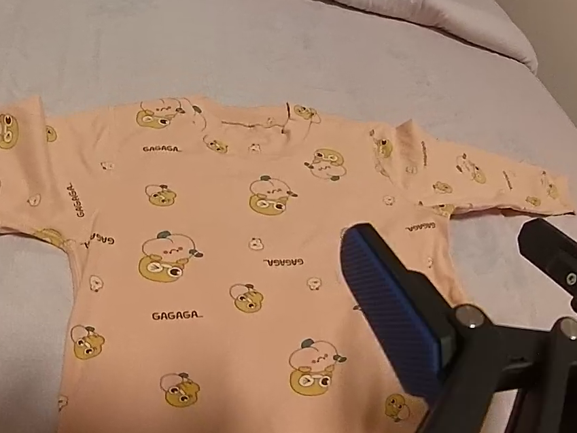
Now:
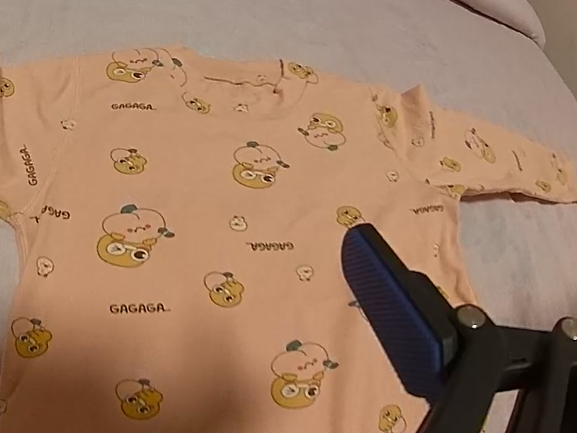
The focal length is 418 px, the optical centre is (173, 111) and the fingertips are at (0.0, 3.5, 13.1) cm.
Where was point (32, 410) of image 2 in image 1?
[89, 403]
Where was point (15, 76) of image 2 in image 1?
[56, 124]
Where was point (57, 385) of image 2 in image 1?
[110, 381]
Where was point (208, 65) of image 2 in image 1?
[225, 111]
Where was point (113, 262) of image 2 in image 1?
[153, 278]
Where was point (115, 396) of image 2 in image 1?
[159, 388]
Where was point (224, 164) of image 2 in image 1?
[241, 195]
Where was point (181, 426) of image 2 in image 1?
[215, 413]
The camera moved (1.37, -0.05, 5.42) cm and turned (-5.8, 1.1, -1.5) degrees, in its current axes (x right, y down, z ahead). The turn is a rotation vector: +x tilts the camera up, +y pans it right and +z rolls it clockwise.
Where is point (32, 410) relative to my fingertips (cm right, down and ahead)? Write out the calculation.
Match in image 1: (89, 403)
Lens distortion: too large to triangulate
Depth by eye ≈ 16.7 cm
Right of the camera ≈ -7.4 cm
Down from the camera ≈ 15.6 cm
From the fingertips = (right, down, depth) − fingertips = (-7.4, 15.6, 16.7) − (0.0, 3.5, 13.1) = (-7.4, 12.1, 3.6) cm
Between the fingers? no
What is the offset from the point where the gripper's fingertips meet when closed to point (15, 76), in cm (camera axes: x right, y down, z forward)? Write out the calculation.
Match in image 1: (56, 124)
Lens distortion: too large to triangulate
Depth by eye ≈ 33.0 cm
Right of the camera ≈ -13.2 cm
Down from the camera ≈ -2.9 cm
From the fingertips = (right, down, depth) − fingertips = (-13.2, -2.9, 33.0) − (0.0, 3.5, 13.1) = (-13.2, -6.4, 19.9) cm
Between the fingers? no
